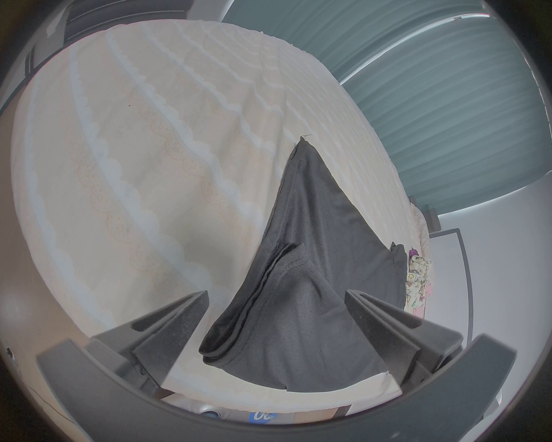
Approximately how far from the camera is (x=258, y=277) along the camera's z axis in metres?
0.131

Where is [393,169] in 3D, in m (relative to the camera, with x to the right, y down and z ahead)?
(0.871, -0.380, 0.894)

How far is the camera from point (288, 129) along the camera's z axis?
0.733 ft

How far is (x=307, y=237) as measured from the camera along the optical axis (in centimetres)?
18.0

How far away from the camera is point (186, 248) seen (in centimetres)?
10.5

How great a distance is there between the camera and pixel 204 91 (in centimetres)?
14.5

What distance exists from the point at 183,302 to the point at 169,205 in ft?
0.245

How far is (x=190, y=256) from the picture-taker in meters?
0.106

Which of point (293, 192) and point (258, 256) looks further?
point (293, 192)

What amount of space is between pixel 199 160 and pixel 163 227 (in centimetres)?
7.0

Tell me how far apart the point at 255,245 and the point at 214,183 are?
70 millimetres

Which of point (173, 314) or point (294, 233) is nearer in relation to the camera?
point (173, 314)

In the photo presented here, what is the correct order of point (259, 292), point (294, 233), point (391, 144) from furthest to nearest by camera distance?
point (391, 144) > point (294, 233) > point (259, 292)

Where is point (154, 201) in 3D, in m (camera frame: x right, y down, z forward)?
(-0.095, -0.015, 0.097)

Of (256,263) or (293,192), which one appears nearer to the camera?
(256,263)

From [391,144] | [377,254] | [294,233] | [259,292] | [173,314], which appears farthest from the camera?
[391,144]

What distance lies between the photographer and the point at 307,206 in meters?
0.196

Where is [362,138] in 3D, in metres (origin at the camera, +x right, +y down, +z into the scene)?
(0.371, -0.353, 0.535)

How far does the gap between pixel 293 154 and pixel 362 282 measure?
25.4cm

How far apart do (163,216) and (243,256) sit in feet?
0.248

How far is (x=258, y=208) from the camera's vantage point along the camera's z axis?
15.3 cm

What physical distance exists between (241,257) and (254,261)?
0.012m

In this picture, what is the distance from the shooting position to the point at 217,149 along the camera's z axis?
14.0cm
